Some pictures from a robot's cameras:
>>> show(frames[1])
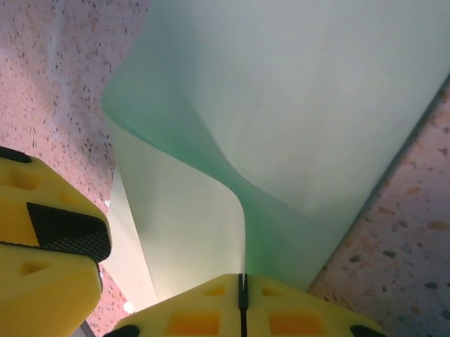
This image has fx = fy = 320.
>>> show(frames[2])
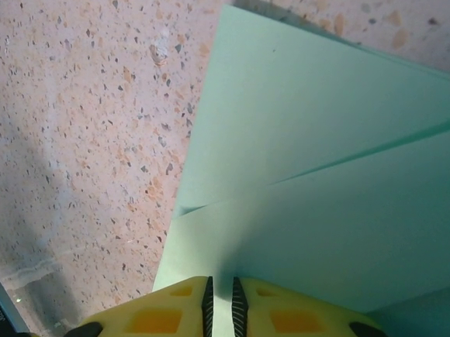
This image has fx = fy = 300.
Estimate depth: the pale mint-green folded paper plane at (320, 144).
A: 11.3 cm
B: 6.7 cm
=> B
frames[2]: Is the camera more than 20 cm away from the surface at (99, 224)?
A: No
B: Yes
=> A
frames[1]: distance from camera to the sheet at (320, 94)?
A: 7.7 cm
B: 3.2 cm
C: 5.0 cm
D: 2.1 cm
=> A
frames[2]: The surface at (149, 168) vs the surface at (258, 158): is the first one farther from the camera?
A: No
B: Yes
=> B
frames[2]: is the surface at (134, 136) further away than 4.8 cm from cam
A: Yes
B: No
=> A
